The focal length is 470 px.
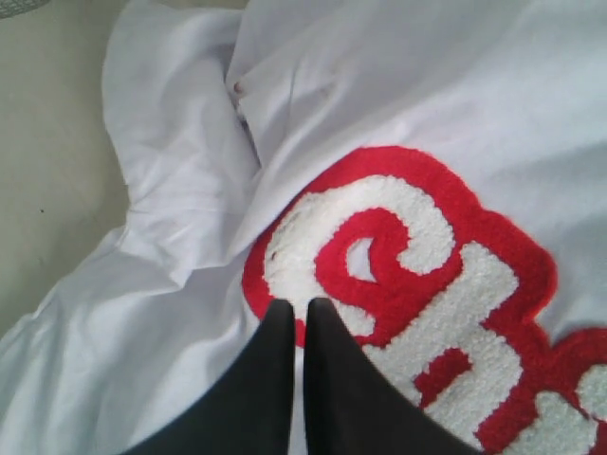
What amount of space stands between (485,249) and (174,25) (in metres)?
0.146

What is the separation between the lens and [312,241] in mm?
168

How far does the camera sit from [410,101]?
0.156m

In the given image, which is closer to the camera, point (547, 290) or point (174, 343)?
point (547, 290)

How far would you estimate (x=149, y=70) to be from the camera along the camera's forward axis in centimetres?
18.8

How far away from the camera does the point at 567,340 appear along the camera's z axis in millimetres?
154

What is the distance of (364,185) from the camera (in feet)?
0.537

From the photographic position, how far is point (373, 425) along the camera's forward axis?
6.6cm

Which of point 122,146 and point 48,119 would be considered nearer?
point 122,146

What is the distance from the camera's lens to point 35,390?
0.235 m

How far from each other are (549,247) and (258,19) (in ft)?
0.441

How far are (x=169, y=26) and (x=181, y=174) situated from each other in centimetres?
6.1

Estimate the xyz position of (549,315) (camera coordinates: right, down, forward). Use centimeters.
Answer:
(8.2, 3.6, 15.7)

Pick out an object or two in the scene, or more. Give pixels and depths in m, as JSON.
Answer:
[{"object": "red lettering", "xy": [398, 257], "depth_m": 0.170}]

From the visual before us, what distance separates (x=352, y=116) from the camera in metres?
0.159

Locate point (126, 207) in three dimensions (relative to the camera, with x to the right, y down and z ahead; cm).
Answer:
(-8.5, 0.0, 22.8)

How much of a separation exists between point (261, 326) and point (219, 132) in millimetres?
98

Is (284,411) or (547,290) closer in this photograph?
(284,411)
